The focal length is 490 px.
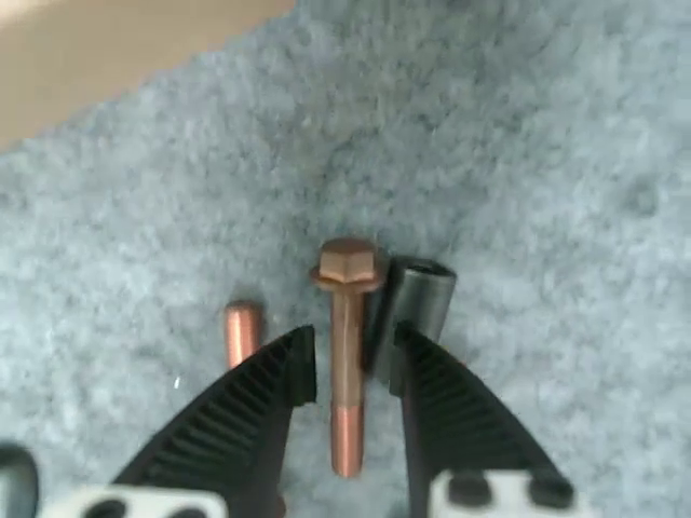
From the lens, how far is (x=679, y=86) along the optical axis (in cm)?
13.3

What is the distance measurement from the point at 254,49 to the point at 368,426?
0.115 meters

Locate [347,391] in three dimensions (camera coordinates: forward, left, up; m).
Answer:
(0.140, -0.001, -0.038)

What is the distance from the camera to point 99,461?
0.150 m

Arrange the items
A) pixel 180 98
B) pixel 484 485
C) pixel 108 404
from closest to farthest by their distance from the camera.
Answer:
pixel 484 485, pixel 180 98, pixel 108 404

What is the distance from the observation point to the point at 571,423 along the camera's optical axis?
0.526ft

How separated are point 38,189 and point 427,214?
10.4cm

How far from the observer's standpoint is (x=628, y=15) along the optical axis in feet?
0.417

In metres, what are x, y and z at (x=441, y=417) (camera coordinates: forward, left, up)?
(0.089, -0.018, -0.029)

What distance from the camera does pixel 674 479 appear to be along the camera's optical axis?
17.0cm

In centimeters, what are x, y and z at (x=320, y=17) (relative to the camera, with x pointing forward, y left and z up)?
(12.2, 0.6, 6.0)

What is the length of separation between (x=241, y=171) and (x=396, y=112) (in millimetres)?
44

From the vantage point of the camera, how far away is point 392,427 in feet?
0.511

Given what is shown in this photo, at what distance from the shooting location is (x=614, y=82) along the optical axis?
0.431 ft

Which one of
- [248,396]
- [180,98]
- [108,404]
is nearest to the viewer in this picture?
[248,396]

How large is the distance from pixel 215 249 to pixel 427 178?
62 millimetres

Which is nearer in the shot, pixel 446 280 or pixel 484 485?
pixel 484 485

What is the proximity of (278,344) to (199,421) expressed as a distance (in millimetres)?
29

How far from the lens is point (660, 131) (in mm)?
136

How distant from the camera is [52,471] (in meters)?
0.150

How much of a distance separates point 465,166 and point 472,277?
0.033 metres

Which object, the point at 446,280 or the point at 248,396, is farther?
the point at 446,280

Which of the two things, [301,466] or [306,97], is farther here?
[301,466]
